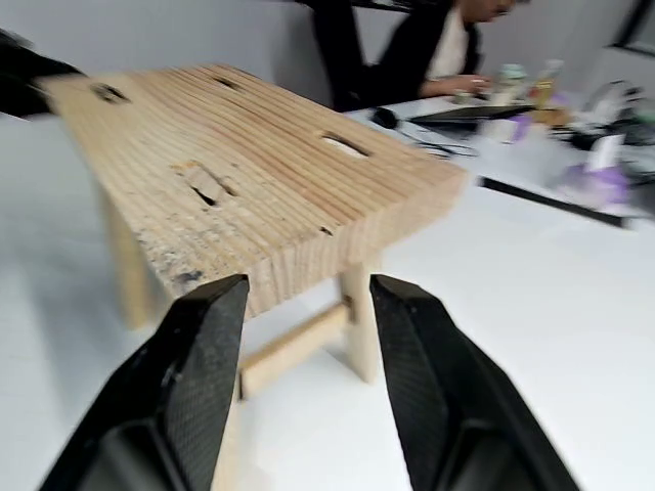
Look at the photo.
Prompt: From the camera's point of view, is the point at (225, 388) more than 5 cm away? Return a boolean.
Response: True

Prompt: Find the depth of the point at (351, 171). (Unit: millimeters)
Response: Approx. 179 mm

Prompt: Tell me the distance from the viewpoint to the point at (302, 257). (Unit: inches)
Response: Approx. 5.3 in

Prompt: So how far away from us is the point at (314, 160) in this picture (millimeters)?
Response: Approx. 186 mm

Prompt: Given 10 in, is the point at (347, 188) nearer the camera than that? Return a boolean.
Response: True

